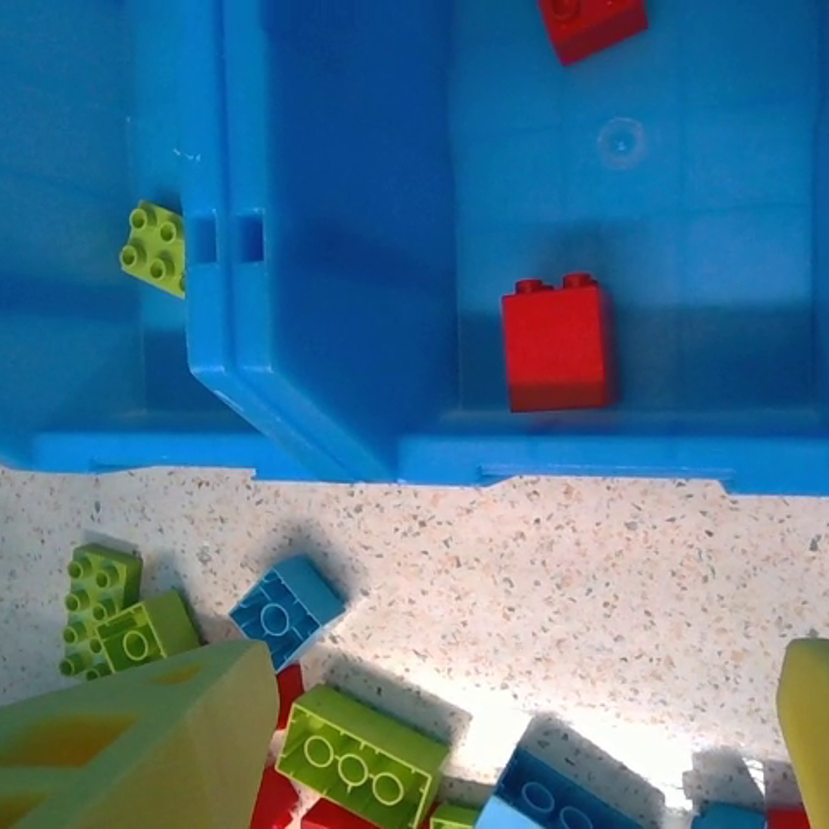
Left or right of the gripper: the light blue lego at <292, 603>? Tell me briefly. Answer: My answer: left.
Where does the small red studded plastic brick at <584, 26> sit, left or right, with respect to the gripper? Tell me briefly. Answer: Hmm, right.
How far in front of the end effector tip, along its axis, is the green brick at <365, 760>? [millimetres] Tell me briefly. Answer: 109 millimetres in the pointing direction.
